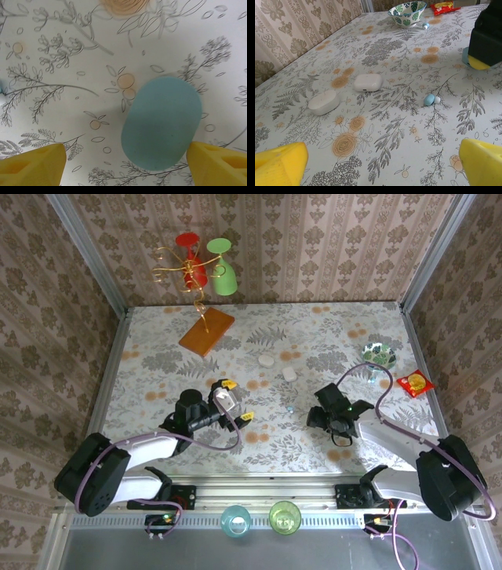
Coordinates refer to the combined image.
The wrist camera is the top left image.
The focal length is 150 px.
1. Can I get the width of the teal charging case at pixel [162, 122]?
4.8 cm.
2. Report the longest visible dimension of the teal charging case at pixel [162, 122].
7.0 cm.
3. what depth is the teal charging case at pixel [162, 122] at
10.3 cm.
